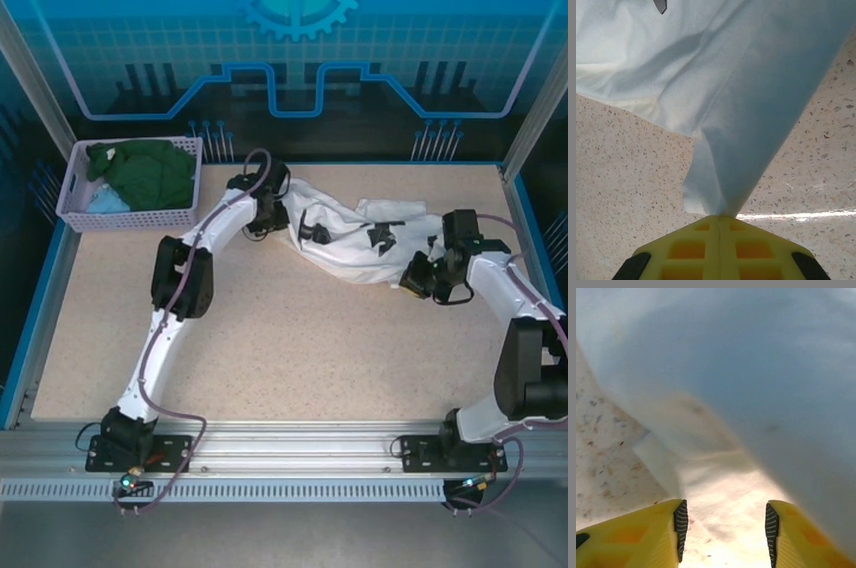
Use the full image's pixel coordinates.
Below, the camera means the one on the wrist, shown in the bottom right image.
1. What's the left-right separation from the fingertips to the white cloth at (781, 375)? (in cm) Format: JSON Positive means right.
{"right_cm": 2.5}
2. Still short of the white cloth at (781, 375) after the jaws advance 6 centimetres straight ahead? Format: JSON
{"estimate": false}
